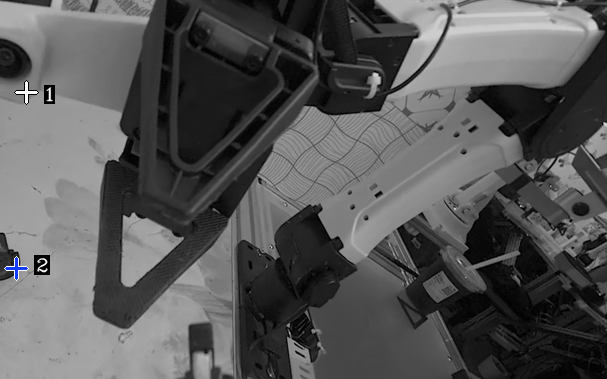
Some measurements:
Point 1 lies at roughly 16.1 centimetres from the camera.
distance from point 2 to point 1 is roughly 22.7 centimetres
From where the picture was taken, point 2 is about 31.5 centimetres away.
